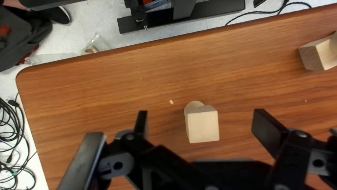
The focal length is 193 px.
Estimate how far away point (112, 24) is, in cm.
96.5
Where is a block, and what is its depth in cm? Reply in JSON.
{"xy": [203, 127], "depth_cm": 21.1}
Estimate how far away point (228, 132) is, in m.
0.262
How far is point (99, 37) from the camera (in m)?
0.976
